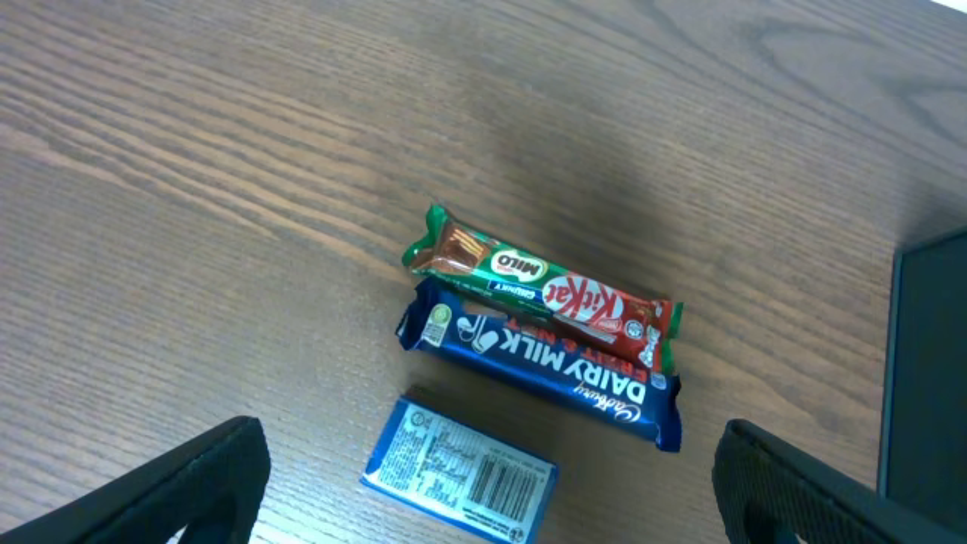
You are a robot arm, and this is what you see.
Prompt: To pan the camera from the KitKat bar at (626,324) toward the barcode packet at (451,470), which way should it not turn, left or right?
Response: right

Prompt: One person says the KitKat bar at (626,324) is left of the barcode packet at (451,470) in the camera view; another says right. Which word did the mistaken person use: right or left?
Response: left

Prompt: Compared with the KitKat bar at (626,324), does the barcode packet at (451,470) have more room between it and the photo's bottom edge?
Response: no

